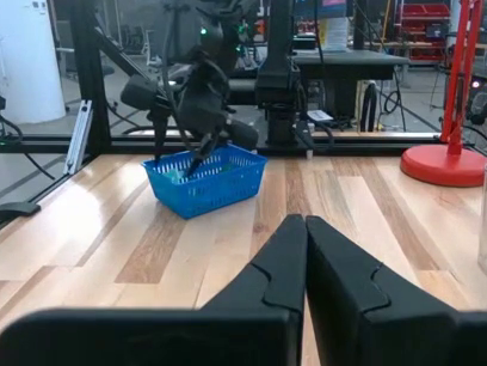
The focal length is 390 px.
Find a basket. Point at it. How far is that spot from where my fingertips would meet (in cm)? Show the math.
Where the fingertips would meet: at (308, 232), depth ≈ 10.9 cm
Basket: at (226, 180), depth ≈ 52.4 cm
Forward = object depth − fingertip depth = 52.4 − 10.9 = 41.5 cm
Right of the fingertips ≈ -7.0 cm
Down from the fingertips ≈ 0.0 cm
Distance = √(forward² + right² + down²) = √(41.5² + (-7.0)² + 0.0²) = 42.1 cm
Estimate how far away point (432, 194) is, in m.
0.588
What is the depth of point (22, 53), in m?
3.379
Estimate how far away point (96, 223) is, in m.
0.502
